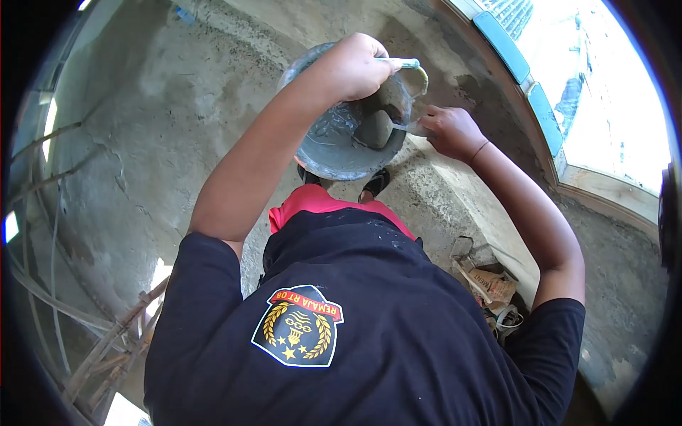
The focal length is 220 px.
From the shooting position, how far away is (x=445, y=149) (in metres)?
0.342

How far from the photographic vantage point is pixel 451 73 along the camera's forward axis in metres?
0.401

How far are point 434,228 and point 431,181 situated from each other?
0.349 metres

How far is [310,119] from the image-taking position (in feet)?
0.637

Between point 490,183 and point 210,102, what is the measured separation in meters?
1.485

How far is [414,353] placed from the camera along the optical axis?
0.171 metres

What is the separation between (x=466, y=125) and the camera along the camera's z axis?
0.303 m

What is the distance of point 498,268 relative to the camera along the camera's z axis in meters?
1.591

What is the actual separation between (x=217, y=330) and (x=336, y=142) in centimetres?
51.2

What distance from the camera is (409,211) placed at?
142.4 centimetres

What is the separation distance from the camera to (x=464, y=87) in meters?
0.410

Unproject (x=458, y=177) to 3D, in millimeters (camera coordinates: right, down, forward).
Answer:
(620, -208, 1021)

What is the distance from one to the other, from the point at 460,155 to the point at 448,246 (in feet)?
4.503

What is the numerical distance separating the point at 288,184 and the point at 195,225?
3.567 ft

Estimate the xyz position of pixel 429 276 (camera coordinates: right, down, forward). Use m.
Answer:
(0.125, 0.083, 0.282)

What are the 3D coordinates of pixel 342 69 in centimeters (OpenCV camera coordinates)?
(0.1, -13.3, 16.4)

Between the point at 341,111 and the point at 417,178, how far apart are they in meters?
0.893

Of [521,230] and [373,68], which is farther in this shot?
[521,230]

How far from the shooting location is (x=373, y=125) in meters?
0.492
